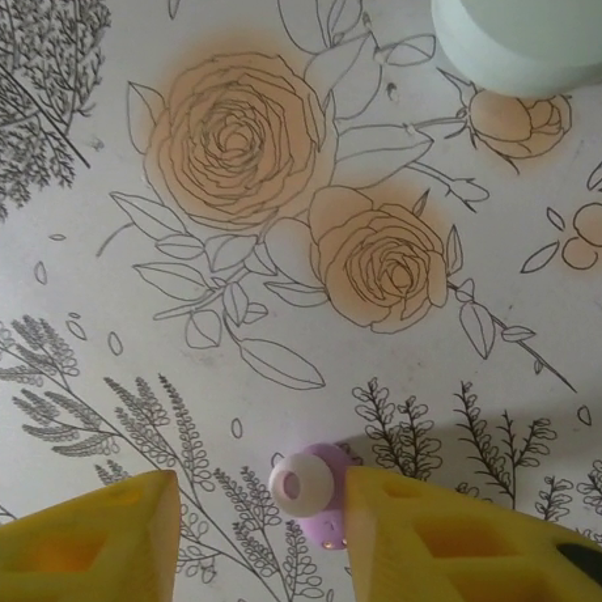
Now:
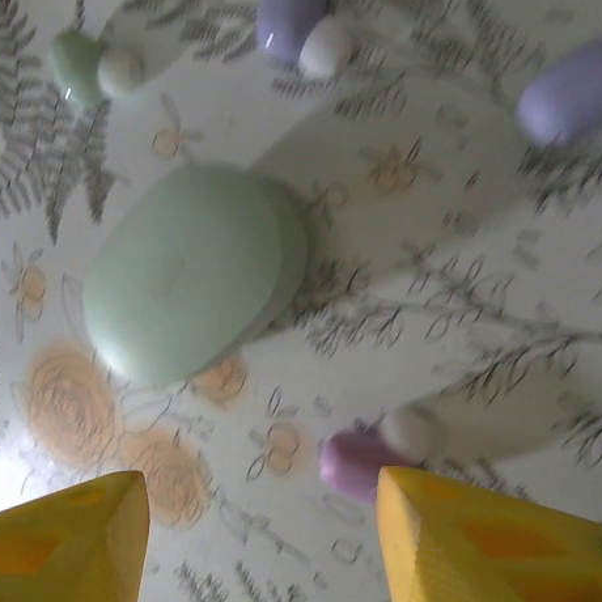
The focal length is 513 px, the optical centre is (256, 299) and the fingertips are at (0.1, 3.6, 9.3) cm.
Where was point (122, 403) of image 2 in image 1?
[339, 140]
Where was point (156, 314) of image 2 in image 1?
out of view
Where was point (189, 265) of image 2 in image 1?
out of view
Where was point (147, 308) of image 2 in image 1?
out of view
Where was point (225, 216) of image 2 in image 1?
out of view
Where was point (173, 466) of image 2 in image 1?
[399, 242]
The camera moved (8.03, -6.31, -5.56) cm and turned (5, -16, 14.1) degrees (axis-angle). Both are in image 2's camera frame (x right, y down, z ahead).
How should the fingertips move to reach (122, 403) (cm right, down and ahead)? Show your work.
Match in image 1: (339, 140)
Lens distortion: small
With the camera's turn undone = (339, 140) rotated by (-5, 16, -14.1) degrees = (452, 143)
Parallax in x = 452 − 122 = 330 px
Pixels from centre = 452 − 256 = 196 px
Depth = (focal length × move right − pixels from centre × move ahead) ÷ parallax = (513 × 8.03 − 196 × (-5.56)) ÷ 330 = (4119.39 − (-1089.76)) ÷ 330 = 5209.15 ÷ 330 = 15.8 cm
Right of the camera = (x − centre x) × depth ÷ focal length = (122 − 256) × 15.8 ÷ 513 = -4.1 cm
Down from the camera = (y − centre y) × depth ÷ focal length = (403 − 299) × 15.8 ÷ 513 = 3.2 cm
From the fingertips = (right, down, depth) − fingertips = (-4.1, 3.2, 15.8) − (0.1, 3.6, 9.3) = (-4.2, -0.4, 6.5) cm
Would closing now pinch that exact spot? no
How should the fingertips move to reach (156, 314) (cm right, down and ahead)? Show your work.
Match in image 1: out of view, so can't triangulate
Depth ≈ 11.7 cm
Right of the camera = (x − centre x) × depth ÷ focal length = (156 − 256) × 11.7 ÷ 513 = -2.3 cm
Down from the camera = (y − centre y) × depth ÷ focal length = (314 − 299) × 11.7 ÷ 513 = 0.3 cm
From the fingertips = (right, down, depth) − fingertips = (-2.3, 0.3, 11.7) − (0.1, 3.6, 9.3) = (-2.4, -3.3, 2.4) cm
Would closing now pinch that exact spot? no
